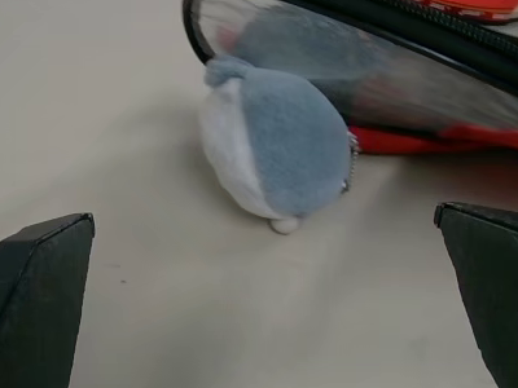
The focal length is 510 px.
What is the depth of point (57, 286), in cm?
8.3
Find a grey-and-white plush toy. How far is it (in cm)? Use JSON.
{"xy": [272, 144], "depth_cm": 21.0}
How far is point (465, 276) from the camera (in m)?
0.10
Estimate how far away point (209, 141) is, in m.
0.22
